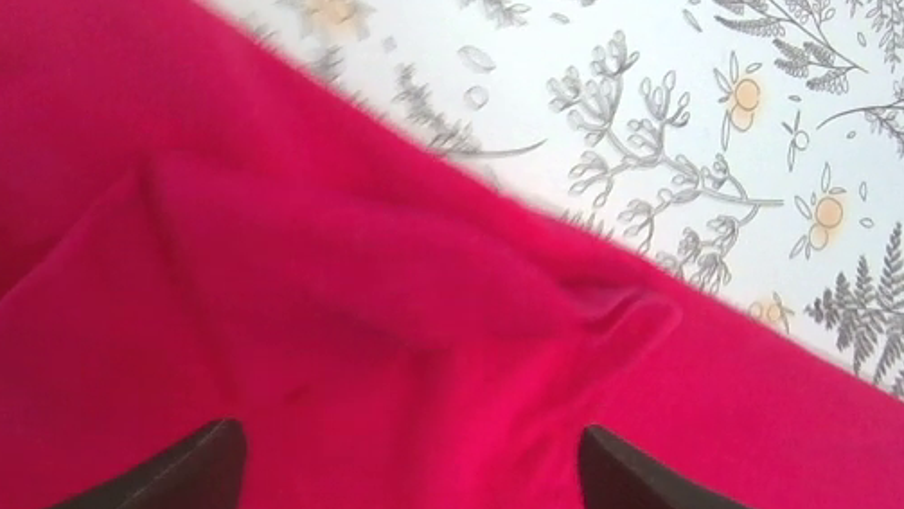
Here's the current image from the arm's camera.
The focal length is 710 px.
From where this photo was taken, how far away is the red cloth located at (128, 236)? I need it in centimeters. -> about 19 cm
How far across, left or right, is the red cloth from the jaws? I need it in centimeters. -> 7 cm to the left
